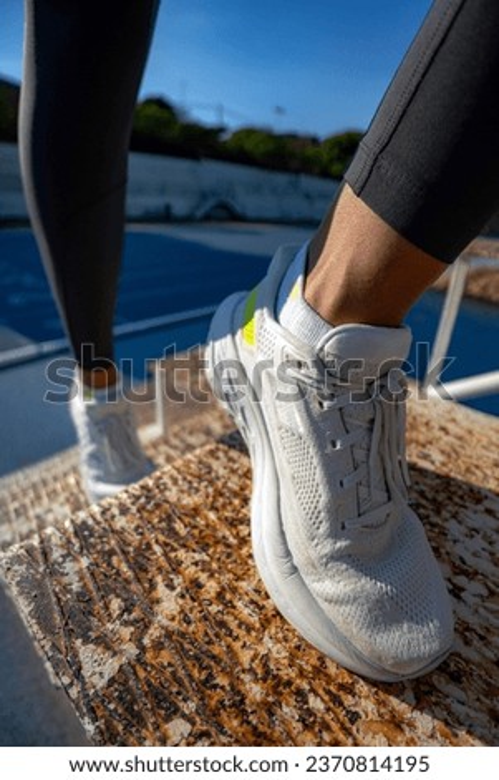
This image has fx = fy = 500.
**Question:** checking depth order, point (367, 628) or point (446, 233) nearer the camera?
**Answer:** Point (446, 233).

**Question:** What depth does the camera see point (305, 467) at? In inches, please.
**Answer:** Approx. 11.4 inches.

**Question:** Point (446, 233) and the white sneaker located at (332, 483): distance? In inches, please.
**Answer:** Approx. 5.6 inches.

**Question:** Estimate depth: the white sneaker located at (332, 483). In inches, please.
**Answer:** Approx. 11.1 inches.

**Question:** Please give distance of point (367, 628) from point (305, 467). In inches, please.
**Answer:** Approx. 3.5 inches.

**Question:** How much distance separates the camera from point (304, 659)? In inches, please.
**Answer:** Approx. 10.9 inches.

